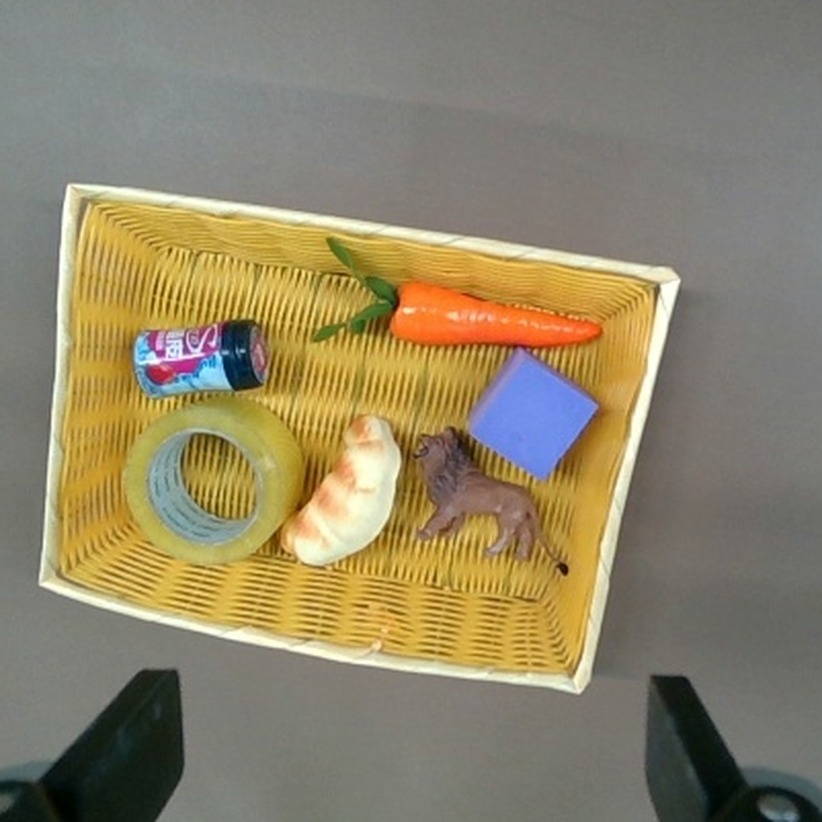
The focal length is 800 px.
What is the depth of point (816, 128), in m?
0.536
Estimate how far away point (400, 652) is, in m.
0.549
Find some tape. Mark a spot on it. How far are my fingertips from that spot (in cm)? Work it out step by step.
Where the fingertips would meet: pixel (422, 693), depth ≈ 16.4 cm
Tape: pixel (175, 523), depth ≈ 55.2 cm
Ahead = object depth − fingertip depth = 55.2 − 16.4 = 38.8 cm
Right of the fingertips ≈ -19.8 cm
Down from the fingertips ≈ 2.3 cm
Straight-line distance = √(ahead² + right² + down²) = √(38.8² + (-19.8)² + 2.3²) = 43.6 cm
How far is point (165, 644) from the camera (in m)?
0.615
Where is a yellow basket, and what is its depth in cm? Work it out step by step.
Pixel: (148, 259)
Opposite edges: (53, 397), (627, 481)
Apparent span = √((627 − 53)² + (481 − 397)²) = 580 px
Actual span ≈ 38.3 cm
Distance from the camera = focal length × actual span ÷ apparent span = 800 × 38.3 ÷ 580 = 52.8 cm
